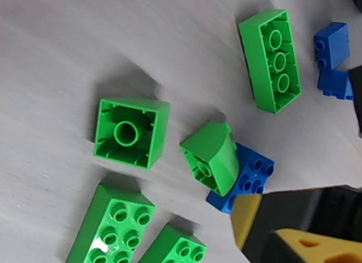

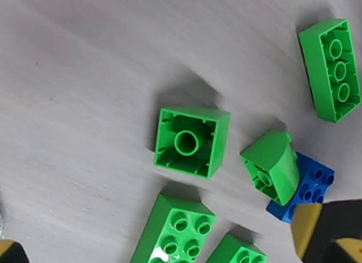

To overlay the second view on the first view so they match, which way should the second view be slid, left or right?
left
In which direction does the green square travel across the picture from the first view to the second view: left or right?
right
